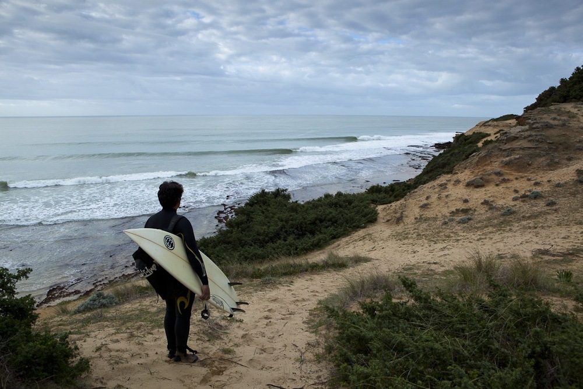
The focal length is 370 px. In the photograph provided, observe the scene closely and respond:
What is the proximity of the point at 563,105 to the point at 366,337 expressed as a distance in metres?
16.3

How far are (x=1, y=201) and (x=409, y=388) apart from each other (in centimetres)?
2243

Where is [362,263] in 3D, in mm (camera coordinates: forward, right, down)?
(7820, 1525, 1469)

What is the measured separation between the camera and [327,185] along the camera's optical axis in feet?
70.0

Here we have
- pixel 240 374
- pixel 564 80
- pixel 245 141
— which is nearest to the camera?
pixel 240 374

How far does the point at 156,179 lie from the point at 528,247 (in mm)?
22111

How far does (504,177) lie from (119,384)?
36.4 feet

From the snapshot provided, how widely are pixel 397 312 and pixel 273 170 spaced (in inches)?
940

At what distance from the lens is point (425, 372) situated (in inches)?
105

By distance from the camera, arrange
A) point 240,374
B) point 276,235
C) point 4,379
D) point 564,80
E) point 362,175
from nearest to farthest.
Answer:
point 4,379 < point 240,374 < point 276,235 < point 564,80 < point 362,175

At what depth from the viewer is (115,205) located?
1738 cm

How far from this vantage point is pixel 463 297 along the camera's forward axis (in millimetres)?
3779

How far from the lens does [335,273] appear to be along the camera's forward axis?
7.19 m

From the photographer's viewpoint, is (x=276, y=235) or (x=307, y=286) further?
(x=276, y=235)

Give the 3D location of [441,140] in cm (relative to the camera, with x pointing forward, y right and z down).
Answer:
(5359, 2197, -793)

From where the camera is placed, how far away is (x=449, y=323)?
3.30 meters

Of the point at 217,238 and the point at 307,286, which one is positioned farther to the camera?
the point at 217,238

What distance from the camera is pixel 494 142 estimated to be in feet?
44.9

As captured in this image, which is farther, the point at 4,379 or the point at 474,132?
the point at 474,132

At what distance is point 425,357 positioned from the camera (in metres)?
2.82

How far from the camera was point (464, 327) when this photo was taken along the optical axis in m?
3.12

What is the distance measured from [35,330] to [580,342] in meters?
5.01

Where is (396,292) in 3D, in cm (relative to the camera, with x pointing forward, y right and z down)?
(501, 144, 134)
